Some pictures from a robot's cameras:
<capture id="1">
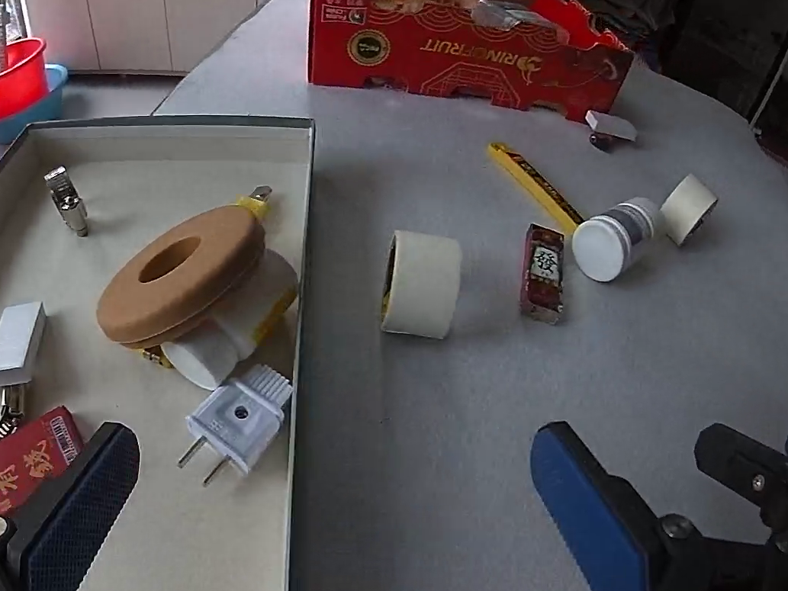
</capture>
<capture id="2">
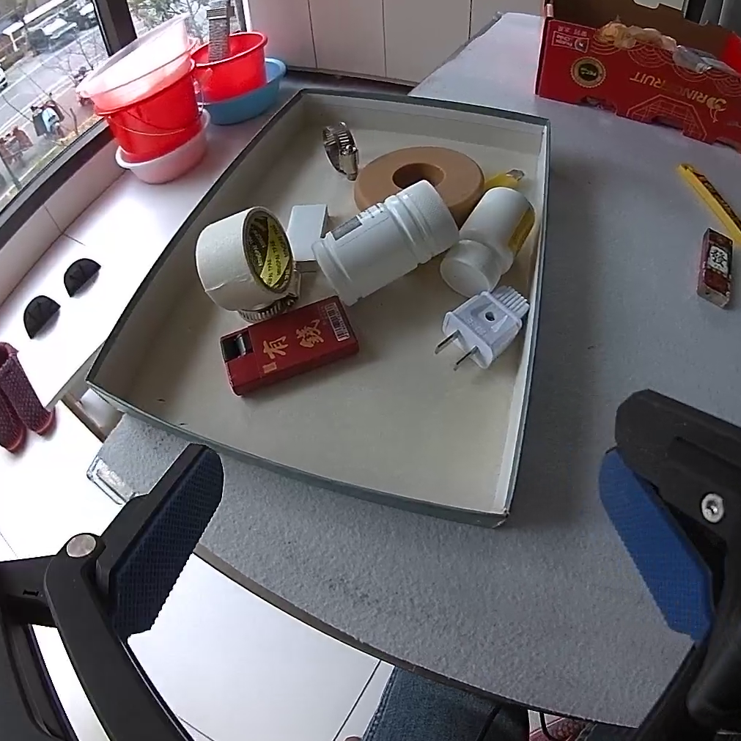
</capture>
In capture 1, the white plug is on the left.
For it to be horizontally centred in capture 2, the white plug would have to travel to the left.
